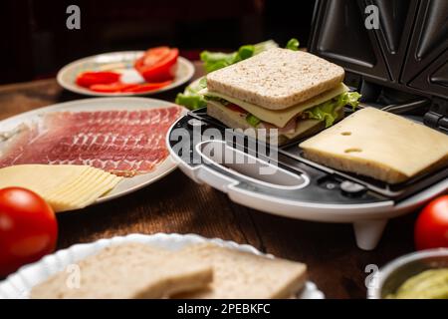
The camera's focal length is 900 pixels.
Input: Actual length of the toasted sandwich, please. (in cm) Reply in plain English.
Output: 12.2 centimetres, roughly.
